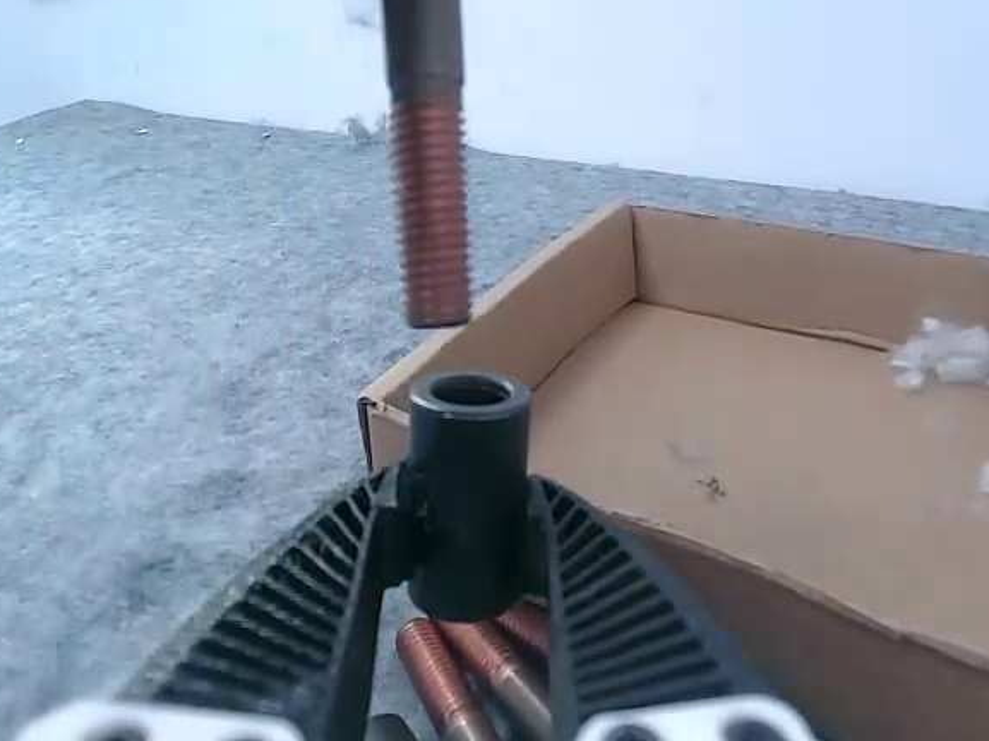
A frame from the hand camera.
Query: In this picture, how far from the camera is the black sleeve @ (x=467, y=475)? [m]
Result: 0.113 metres
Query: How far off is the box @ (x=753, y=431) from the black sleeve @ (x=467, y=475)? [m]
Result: 0.140 metres
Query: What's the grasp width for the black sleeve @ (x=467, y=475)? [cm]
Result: 1.9 centimetres
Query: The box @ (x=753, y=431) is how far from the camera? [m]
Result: 0.229 metres
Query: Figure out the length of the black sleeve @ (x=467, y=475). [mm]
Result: 38 millimetres
